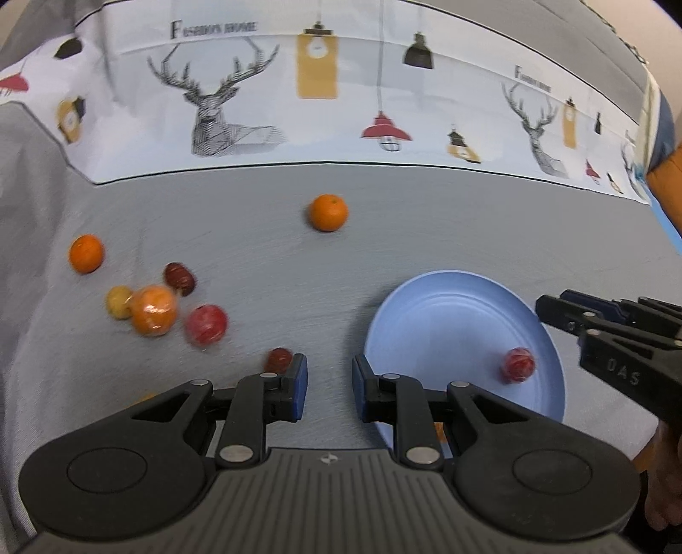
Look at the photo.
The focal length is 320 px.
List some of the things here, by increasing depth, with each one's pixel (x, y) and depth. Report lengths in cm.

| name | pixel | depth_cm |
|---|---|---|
| orange fruit | [153, 308] | 20.6 |
| small yellow fruit | [118, 298] | 21.3 |
| red fruit | [206, 324] | 21.7 |
| red fruit | [279, 359] | 22.0 |
| orange fruit | [86, 254] | 22.8 |
| red fruit | [518, 364] | 23.3 |
| brown date fruit | [177, 276] | 24.2 |
| blue plate | [437, 329] | 26.7 |
| orange fruit | [327, 212] | 30.7 |

